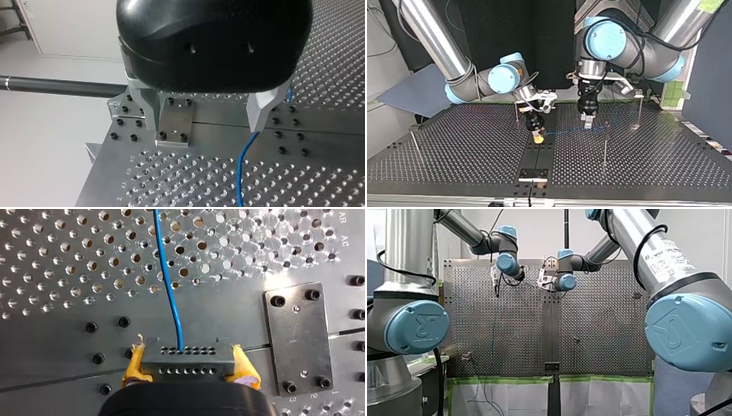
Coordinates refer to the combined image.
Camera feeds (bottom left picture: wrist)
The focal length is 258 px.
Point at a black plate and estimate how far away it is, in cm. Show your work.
Location: (299, 338)
Opposite edges: (291, 285), (306, 393)
Size in the image = sqrt((306 - 291)^2 + (393 - 285)^2) = 109 px
True size ≈ 10.0 cm
Distance = focal length * true size / size in the image = 258 * 10.0 / 109 = 23.7 cm
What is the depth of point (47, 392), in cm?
25.1
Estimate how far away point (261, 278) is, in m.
0.232
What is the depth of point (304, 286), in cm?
22.8
